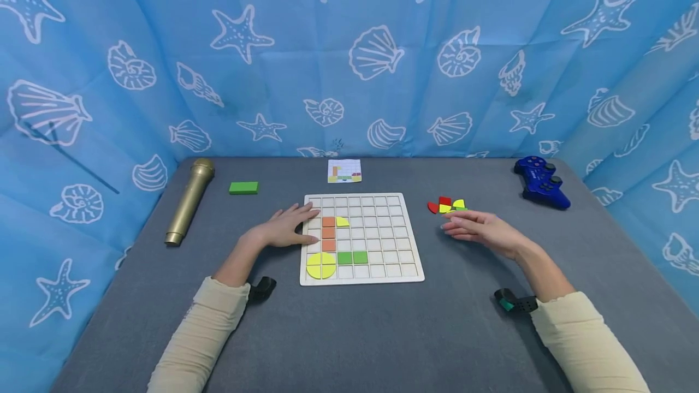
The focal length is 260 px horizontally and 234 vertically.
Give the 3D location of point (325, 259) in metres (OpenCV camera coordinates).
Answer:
(-0.036, 0.134, 0.488)

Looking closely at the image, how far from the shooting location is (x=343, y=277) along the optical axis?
1.529ft

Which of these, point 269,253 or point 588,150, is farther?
point 588,150

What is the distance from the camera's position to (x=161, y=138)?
594mm

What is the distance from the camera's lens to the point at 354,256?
0.49 metres

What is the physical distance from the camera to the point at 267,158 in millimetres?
692

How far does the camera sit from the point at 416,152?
2.208 feet

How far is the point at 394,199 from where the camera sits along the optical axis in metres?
0.59

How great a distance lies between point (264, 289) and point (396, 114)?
471 millimetres

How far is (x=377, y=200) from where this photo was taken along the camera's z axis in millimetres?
584

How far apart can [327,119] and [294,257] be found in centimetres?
33.7

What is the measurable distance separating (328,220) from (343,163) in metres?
0.19

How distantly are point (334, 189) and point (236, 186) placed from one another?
0.23m

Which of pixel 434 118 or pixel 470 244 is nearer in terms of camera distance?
pixel 470 244

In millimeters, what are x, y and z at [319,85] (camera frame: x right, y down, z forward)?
(-50, -242, 512)

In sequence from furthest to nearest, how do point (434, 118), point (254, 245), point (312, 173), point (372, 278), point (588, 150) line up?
point (588, 150) > point (312, 173) > point (434, 118) > point (372, 278) > point (254, 245)

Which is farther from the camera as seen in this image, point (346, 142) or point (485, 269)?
point (346, 142)

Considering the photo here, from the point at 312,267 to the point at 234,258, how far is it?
141 millimetres

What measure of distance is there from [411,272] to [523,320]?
0.19m

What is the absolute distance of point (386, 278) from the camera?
46.4 centimetres

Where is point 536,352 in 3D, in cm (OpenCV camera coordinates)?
(29.0, 26.4, 39.2)

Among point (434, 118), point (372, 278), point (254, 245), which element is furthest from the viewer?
point (434, 118)

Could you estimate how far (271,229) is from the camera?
1.447 ft
